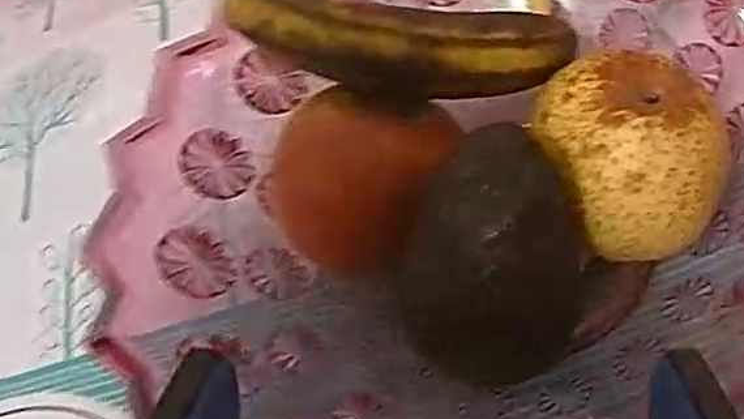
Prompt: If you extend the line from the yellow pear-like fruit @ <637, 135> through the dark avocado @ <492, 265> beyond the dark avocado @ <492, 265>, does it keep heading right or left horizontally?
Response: left

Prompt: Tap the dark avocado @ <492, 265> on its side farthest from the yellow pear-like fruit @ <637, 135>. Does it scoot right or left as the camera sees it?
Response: right

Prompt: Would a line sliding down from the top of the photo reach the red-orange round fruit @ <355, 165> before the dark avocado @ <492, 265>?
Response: yes

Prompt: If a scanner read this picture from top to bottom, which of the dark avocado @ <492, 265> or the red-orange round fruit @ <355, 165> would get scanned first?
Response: the red-orange round fruit

